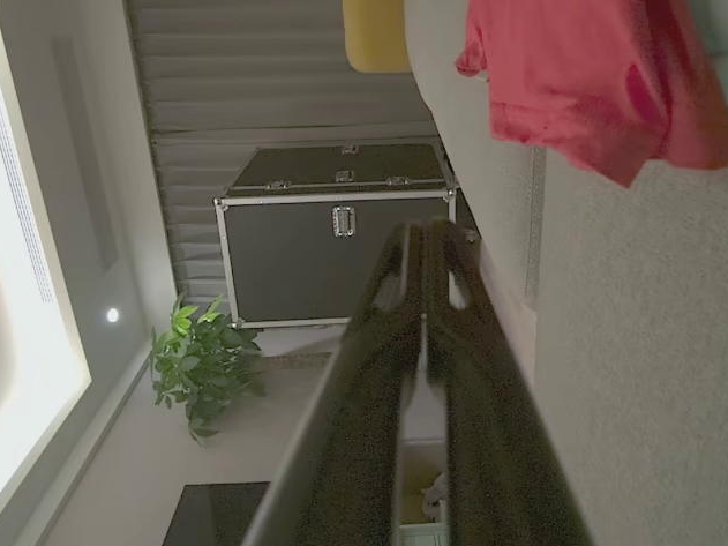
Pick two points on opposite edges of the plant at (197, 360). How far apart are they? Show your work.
Real size ≈ 60.3 cm
Edges: (166, 331), (239, 398)
Apparent size = sqrt((239 - 166)^2 + (398 - 331)^2) = 99 px
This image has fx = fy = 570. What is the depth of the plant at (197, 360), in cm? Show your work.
Depth = focal length * real size / apparent size = 570 * 60.3 / 99 = 347.2 cm
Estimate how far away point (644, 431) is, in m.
0.238
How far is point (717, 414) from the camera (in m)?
0.188
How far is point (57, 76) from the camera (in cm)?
316.2
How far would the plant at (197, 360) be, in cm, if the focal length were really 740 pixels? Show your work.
Depth = focal length * real size / apparent size = 740 * 60.3 / 99 = 450.7 cm
